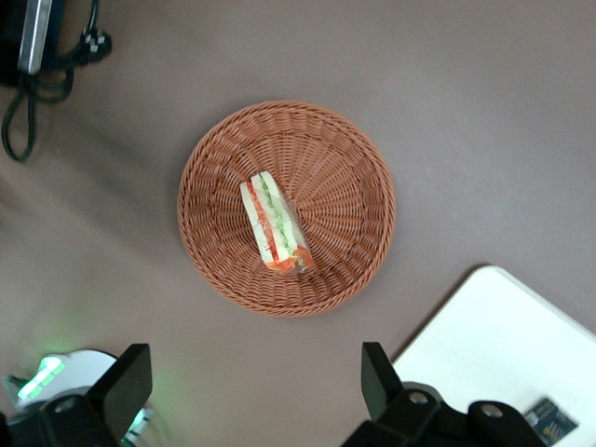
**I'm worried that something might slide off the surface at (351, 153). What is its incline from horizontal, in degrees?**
59

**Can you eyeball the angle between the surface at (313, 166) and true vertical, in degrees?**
88

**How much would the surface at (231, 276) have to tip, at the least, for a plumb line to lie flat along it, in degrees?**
31

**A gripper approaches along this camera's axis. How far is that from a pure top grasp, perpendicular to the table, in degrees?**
12

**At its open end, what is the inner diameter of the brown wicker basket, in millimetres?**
273

